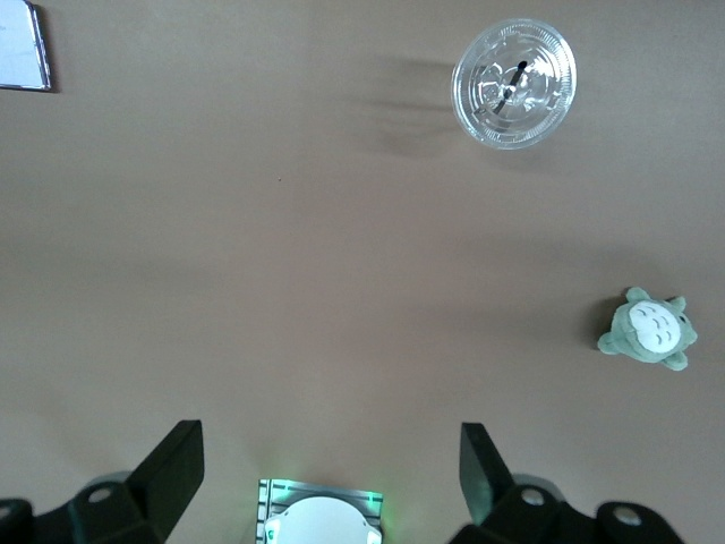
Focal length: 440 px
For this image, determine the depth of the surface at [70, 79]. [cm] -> about 49.3 centimeters
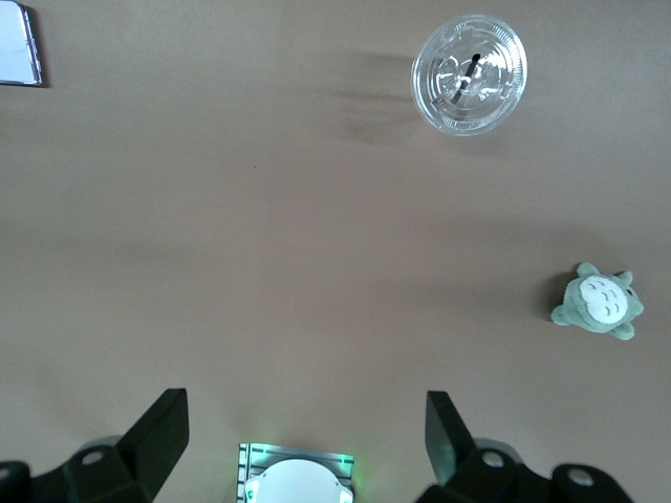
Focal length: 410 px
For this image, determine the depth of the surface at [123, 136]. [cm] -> about 51.6 centimeters
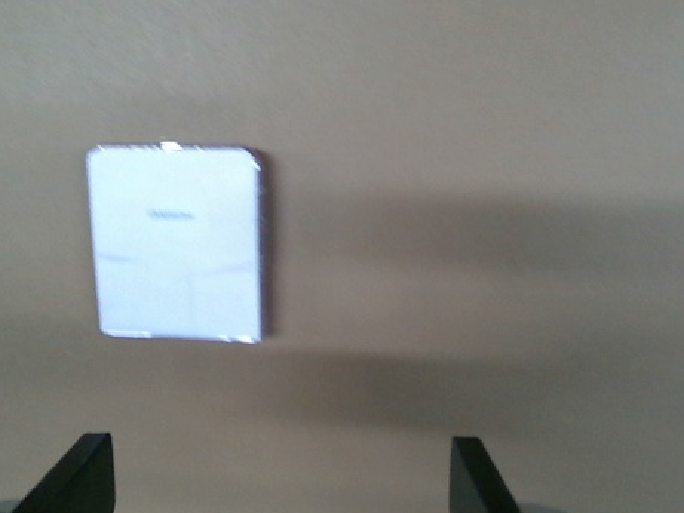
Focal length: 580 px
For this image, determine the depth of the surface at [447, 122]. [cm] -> about 24.8 centimeters
